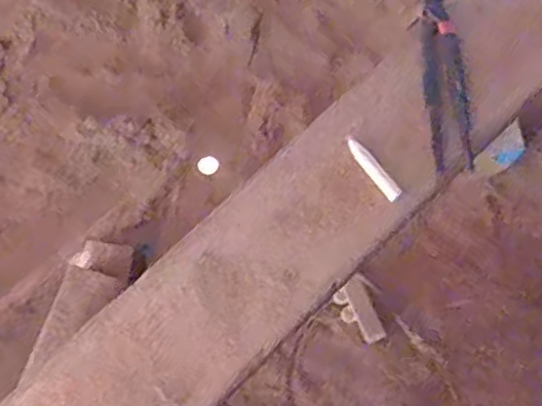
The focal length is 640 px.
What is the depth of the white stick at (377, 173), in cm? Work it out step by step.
Edges: (347, 138), (398, 199)
Physical span ≈ 8.2 cm
Span in the image = sqrt((398 - 347)^2 + (199 - 138)^2) = 80 px
Depth = focal length * physical span / span in the image = 640 * 8.2 / 80 = 65.6 cm
